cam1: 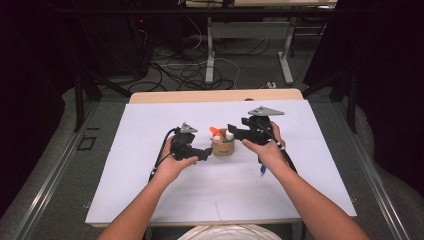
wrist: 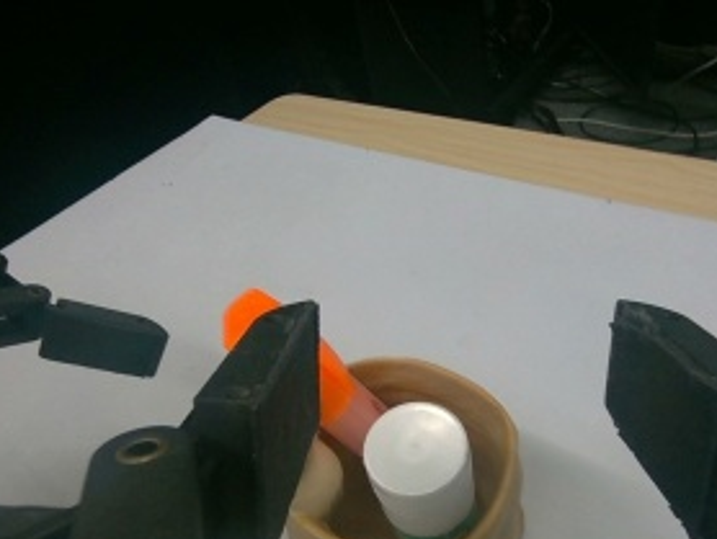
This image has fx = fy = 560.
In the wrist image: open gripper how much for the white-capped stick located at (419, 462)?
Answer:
0.024 metres
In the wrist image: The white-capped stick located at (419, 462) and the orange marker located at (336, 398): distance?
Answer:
0.039 metres
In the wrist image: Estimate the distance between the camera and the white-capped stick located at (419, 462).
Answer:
0.130 metres
